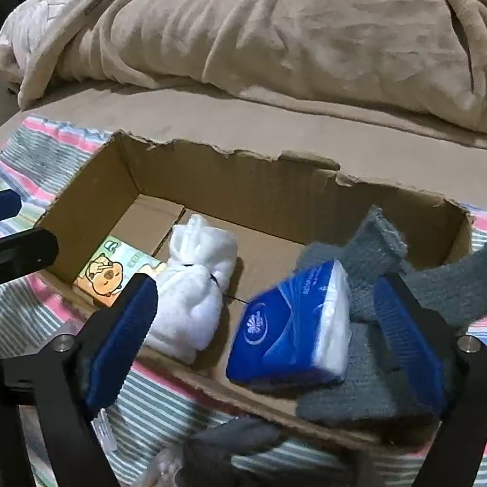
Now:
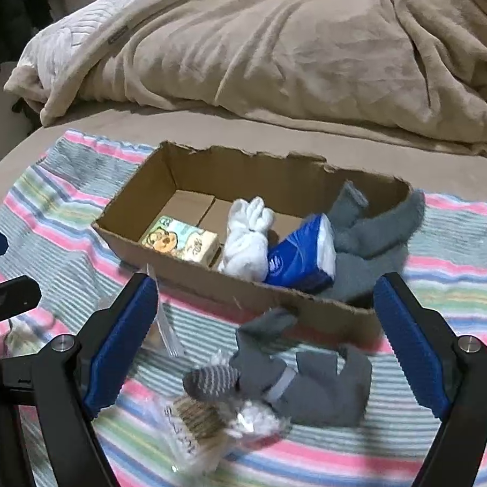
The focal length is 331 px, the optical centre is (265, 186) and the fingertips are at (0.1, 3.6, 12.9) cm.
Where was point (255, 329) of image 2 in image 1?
[214, 440]
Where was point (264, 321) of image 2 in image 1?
[227, 432]
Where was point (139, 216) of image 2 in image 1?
[85, 233]
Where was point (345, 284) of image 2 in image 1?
[361, 382]
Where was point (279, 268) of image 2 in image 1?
[262, 335]
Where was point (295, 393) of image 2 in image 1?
out of view
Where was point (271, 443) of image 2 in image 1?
out of view
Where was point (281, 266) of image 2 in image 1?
[264, 332]
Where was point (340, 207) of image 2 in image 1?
[361, 247]
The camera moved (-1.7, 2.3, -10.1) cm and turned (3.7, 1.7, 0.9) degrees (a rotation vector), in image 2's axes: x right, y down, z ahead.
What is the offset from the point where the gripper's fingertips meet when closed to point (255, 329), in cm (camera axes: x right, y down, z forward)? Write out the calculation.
Same point in image 1: (214, 440)
Lens distortion: too large to triangulate
Estimated depth ≈ 20.2 cm
Right of the camera ≈ -0.6 cm
Down from the camera ≈ 9.3 cm
Offset = (right, down, depth) - fingertips = (-0.6, 9.3, 20.2) - (0.1, 3.6, 12.9) = (-0.7, 5.7, 7.3) cm
Between the fingers? no
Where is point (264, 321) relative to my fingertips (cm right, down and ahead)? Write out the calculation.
Same point in image 1: (227, 432)
Lens distortion: too large to triangulate
Estimated depth ≈ 20.3 cm
Right of the camera ≈ -0.1 cm
Down from the camera ≈ 8.8 cm
Offset = (right, down, depth) - fingertips = (-0.1, 8.8, 20.3) - (0.1, 3.6, 12.9) = (-0.2, 5.2, 7.4) cm
Between the fingers? no
